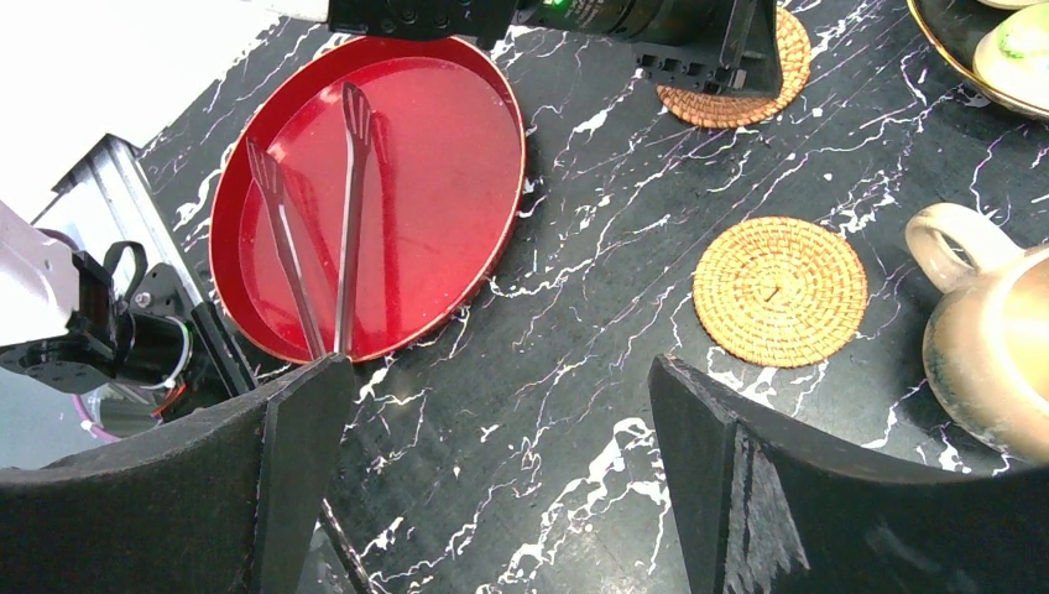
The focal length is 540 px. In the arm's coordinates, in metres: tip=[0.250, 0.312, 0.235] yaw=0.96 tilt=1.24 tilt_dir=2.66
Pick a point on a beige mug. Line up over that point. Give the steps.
Beige mug: pixel (985, 345)
Spot straight below the gripper: (624, 436)
Gap right in the picture ~ 0.168 m
Gap up in the picture ~ 0.024 m
Picture right, in the arm's axes = (cos(yaw), sin(yaw)) = (cos(0.96), sin(0.96)) = (0.574, 0.819)
Picture up, in the arm's axes = (-sin(yaw), cos(yaw)) = (-0.819, 0.574)
Move = gap right * picture right + gap up * picture up = 0.168 * (0.574, 0.819) + 0.024 * (-0.819, 0.574) = (0.077, 0.151) m
Goal = tip + move = (0.250, 0.312) + (0.077, 0.151) = (0.327, 0.463) m
Distance to move = sqrt(0.077**2 + 0.151**2) = 0.169 m
Lined up before the move (within 0.02 m)? 0.169 >= 0.02, so no
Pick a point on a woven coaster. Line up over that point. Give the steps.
Woven coaster: pixel (781, 279)
Spot straight below the gripper: (624, 436)
Gap right in the picture ~ 0.105 m
Gap up in the picture ~ 0.091 m
Picture right, in the arm's axes = (cos(yaw), sin(yaw)) = (cos(0.96), sin(0.96)) = (0.574, 0.819)
Picture up, in the arm's axes = (-sin(yaw), cos(yaw)) = (-0.819, 0.574)
Move = gap right * picture right + gap up * picture up = 0.105 * (0.574, 0.819) + 0.091 * (-0.819, 0.574) = (-0.014, 0.138) m
Goal = tip + move = (0.250, 0.312) + (-0.014, 0.138) = (0.236, 0.450) m
Distance to move = sqrt((-0.014)**2 + 0.138**2) = 0.139 m
Lined up before the move (within 0.02 m)? 0.139 >= 0.02, so no
